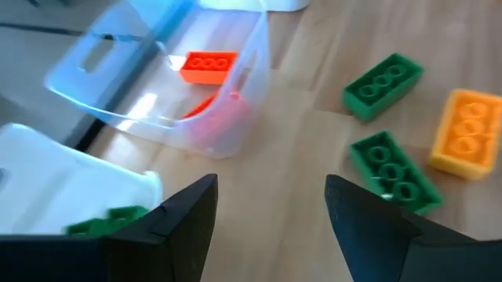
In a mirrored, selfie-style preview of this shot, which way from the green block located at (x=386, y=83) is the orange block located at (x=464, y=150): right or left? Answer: Left.
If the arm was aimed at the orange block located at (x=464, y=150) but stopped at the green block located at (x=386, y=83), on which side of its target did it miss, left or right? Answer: Left.
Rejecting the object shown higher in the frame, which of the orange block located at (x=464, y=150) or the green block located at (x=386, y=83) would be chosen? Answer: The orange block.
